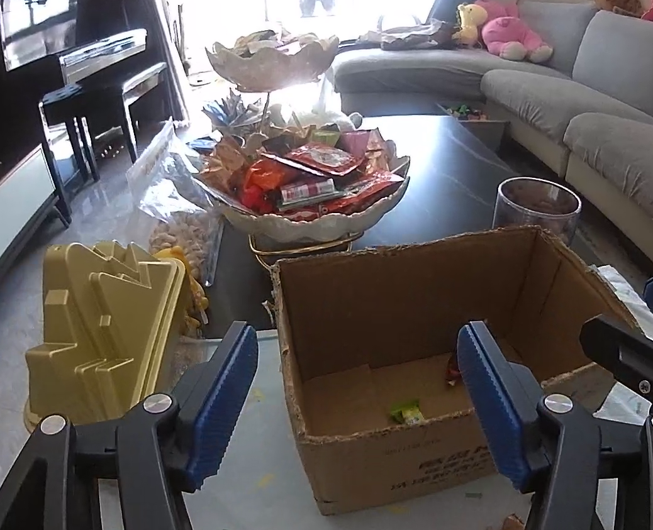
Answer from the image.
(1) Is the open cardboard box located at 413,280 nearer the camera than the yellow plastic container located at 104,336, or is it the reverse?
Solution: The yellow plastic container
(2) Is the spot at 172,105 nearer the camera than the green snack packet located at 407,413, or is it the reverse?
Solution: The green snack packet located at 407,413
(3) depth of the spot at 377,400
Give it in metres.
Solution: 0.339 m
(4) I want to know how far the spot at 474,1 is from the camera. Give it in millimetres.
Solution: 2069 mm
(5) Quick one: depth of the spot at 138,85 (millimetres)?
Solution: 1709 mm
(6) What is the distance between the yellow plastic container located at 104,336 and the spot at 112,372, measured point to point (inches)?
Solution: 1.2 in
